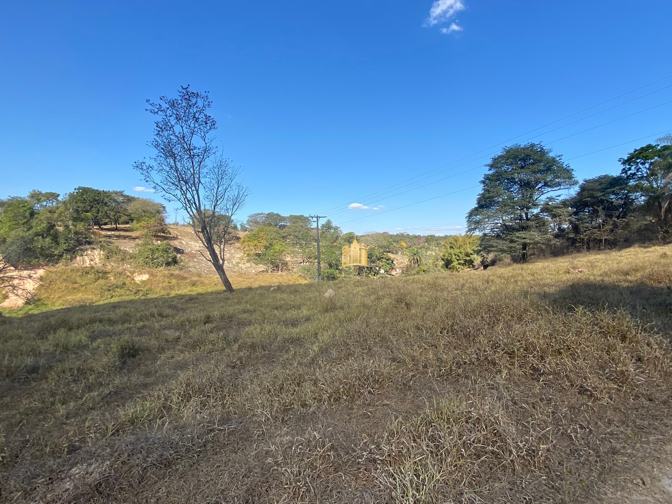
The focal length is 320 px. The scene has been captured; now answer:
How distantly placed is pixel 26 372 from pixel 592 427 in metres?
6.12

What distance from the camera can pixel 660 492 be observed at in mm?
1700

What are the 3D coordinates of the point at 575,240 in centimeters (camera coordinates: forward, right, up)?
(2448, 1916, 90)

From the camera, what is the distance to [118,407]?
3157mm

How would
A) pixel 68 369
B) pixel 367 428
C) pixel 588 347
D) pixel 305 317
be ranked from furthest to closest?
pixel 305 317 > pixel 68 369 > pixel 588 347 > pixel 367 428

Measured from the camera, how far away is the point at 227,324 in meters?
6.82

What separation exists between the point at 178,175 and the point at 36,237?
22.6m

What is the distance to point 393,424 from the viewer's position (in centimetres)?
234

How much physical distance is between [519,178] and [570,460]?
23850 mm

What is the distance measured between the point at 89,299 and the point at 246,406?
25.9 meters

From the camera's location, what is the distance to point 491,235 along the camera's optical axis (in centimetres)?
2348

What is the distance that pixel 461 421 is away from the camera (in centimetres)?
223

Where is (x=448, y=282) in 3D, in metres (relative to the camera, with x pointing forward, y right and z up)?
(10.22, 3.67, -0.99)

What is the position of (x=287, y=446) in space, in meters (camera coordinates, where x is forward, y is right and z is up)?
(2.21, -0.31, -1.31)

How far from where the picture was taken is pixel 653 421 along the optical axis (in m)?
2.30

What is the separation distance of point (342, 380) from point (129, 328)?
18.9 ft

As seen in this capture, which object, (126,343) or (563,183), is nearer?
(126,343)

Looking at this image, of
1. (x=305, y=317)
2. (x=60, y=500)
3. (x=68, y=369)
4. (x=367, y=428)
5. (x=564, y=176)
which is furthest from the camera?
(x=564, y=176)

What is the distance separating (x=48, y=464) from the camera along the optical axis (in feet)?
7.24

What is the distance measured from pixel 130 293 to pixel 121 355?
23.2 m

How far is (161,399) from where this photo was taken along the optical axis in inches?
121

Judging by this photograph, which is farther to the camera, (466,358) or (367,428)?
(466,358)

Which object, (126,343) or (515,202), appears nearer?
(126,343)
